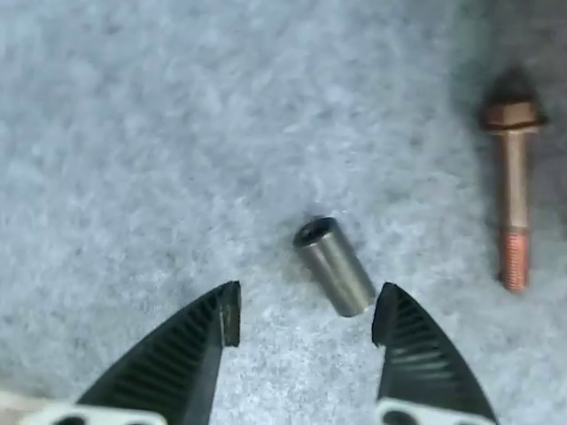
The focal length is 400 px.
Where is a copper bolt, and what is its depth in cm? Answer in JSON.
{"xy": [509, 176], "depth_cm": 15.4}
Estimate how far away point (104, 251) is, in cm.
14.5
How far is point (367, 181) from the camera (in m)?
0.149
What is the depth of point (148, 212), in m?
0.143
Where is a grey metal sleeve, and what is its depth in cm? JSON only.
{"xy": [334, 266], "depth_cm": 14.7}
